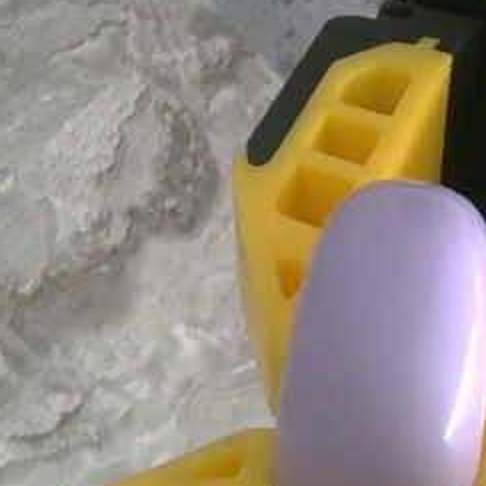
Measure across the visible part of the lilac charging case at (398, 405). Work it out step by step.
Actual size ~ 1.9 cm
Opposite edges: (280, 391), (484, 416)
Size in the image = sqrt((484 - 280)**2 + (416 - 391)**2) = 206 px
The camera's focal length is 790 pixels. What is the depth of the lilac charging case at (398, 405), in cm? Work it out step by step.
Depth = focal length * actual size / size in the image = 790 * 1.9 / 206 = 7.3 cm
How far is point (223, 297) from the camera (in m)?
0.480
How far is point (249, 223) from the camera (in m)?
0.121
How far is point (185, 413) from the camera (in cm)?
41.4
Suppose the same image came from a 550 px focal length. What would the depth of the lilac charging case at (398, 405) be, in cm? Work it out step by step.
Depth = focal length * actual size / size in the image = 550 * 1.9 / 206 = 5.1 cm
